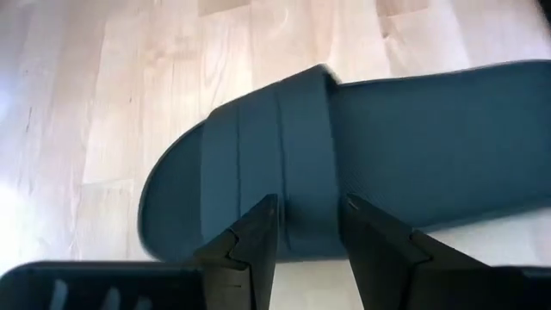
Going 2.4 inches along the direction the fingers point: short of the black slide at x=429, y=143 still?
No.
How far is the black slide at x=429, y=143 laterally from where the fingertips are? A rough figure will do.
Right 3 inches.
